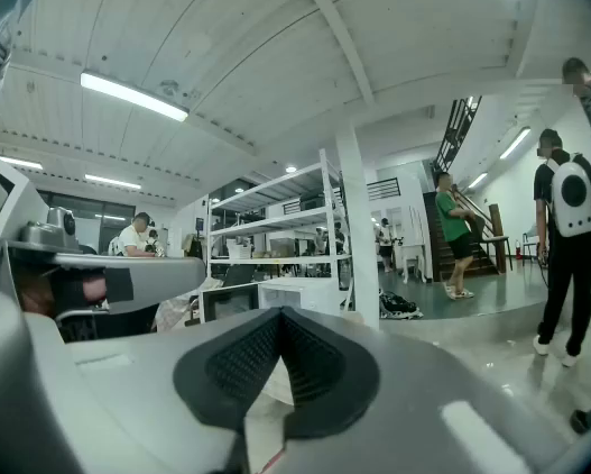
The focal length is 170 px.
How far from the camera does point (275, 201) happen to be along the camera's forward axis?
7.996 ft

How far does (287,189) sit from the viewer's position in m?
1.985

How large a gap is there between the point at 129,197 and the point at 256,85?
4.681 m

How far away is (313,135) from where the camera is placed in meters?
2.029

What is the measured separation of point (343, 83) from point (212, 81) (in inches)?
56.79

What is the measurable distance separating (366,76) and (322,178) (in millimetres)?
1156

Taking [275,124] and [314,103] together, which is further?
[275,124]

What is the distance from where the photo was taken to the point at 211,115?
1737 mm

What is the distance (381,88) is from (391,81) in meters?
0.144

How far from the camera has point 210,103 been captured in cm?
155.3

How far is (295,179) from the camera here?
1728 mm

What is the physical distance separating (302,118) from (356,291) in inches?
88.81

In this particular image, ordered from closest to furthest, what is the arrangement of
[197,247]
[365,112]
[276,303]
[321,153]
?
[276,303] → [321,153] → [365,112] → [197,247]

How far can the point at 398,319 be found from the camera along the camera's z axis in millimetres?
1550

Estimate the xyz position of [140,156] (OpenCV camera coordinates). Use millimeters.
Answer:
(-2851, -1443, 2223)

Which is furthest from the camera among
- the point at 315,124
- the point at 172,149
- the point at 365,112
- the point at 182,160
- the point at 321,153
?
the point at 182,160

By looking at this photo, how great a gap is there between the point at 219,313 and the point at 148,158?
3.369m

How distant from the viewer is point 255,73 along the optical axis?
1.269 metres

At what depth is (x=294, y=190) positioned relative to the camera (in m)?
2.048

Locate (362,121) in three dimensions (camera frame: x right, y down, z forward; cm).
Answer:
(84.5, -139.7, 175.2)

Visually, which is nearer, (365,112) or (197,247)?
(365,112)

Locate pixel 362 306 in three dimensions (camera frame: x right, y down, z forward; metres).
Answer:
(0.682, 0.703, 1.615)
